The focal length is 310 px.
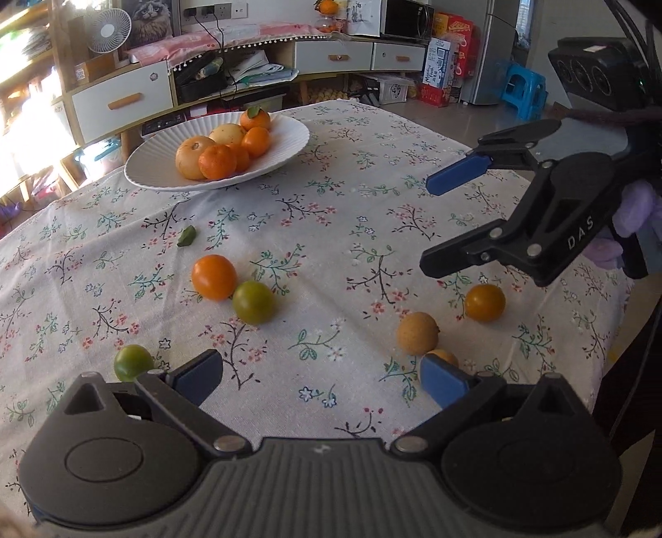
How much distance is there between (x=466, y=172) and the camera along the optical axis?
7.70 inches

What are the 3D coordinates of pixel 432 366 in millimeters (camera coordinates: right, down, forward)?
(48, 36, 123)

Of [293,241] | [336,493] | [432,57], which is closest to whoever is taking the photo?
[336,493]

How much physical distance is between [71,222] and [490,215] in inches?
19.03

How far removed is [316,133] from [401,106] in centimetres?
147.7

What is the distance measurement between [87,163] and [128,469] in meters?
1.269

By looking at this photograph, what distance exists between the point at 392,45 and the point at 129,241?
169.8 centimetres

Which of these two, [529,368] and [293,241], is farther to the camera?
[293,241]

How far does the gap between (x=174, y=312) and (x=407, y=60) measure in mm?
1874

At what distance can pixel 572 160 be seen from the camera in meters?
0.118

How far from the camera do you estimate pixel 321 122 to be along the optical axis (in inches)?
17.44

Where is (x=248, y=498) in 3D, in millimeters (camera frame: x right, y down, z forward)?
(-12, 36, 41)

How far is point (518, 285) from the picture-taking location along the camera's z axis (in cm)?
22.7

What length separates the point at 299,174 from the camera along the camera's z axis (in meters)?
0.327

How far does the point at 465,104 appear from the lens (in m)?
1.765

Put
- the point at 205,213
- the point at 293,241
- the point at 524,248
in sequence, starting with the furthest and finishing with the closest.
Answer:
the point at 205,213
the point at 293,241
the point at 524,248

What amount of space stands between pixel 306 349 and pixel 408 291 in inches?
3.42

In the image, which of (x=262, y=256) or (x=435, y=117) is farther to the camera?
(x=435, y=117)

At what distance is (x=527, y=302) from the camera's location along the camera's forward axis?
215 mm

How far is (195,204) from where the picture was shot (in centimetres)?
29.1

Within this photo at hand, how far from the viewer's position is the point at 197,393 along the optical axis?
4.34 inches

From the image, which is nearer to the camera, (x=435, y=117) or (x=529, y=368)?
(x=529, y=368)

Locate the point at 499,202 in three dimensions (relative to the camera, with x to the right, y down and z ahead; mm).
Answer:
(213, -97, 316)
